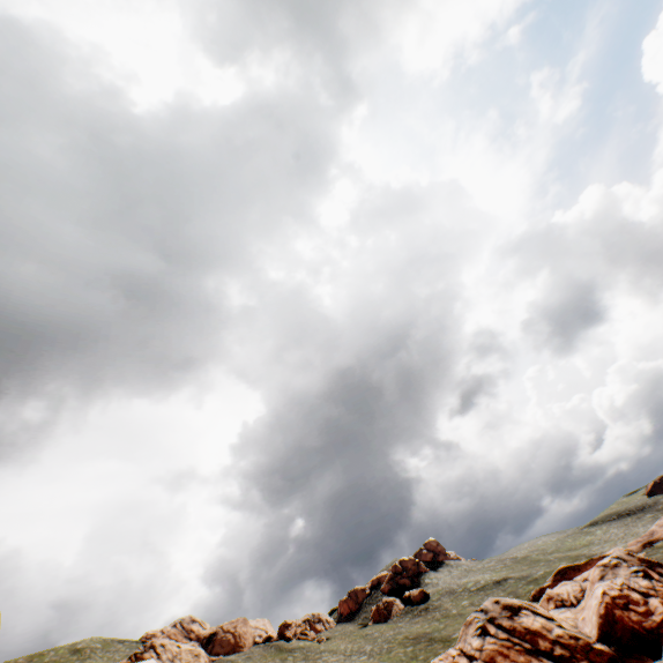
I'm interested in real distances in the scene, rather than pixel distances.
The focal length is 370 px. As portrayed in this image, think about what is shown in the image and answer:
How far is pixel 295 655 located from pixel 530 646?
4642 centimetres

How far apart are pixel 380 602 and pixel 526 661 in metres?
52.5

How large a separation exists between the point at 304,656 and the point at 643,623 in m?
52.0

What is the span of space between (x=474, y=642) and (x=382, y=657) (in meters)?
27.6

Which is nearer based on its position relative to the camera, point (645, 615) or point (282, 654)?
point (645, 615)

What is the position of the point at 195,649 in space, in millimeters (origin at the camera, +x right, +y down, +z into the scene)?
(-25136, 59285, 71811)

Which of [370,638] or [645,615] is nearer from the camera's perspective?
[645,615]

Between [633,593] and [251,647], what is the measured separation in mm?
67929

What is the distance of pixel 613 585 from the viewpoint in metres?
38.4

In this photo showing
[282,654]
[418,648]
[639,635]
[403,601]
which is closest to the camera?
[639,635]

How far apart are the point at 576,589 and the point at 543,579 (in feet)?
59.8

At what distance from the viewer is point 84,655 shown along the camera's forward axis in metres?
76.4

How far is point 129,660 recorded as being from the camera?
6875 cm

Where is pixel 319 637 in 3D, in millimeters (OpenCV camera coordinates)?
(-2092, 58107, 72710)

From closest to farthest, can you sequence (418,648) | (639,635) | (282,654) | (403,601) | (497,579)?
(639,635)
(418,648)
(282,654)
(497,579)
(403,601)

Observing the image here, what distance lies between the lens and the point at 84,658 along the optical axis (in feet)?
247

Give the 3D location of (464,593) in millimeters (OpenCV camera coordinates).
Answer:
(25453, 49354, 71236)

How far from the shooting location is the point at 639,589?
37.0 metres

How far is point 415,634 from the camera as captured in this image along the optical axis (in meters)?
60.8

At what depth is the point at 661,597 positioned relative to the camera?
1402 inches

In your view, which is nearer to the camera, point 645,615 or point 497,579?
point 645,615

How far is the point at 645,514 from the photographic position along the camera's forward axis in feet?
243

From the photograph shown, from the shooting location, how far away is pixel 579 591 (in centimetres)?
4806
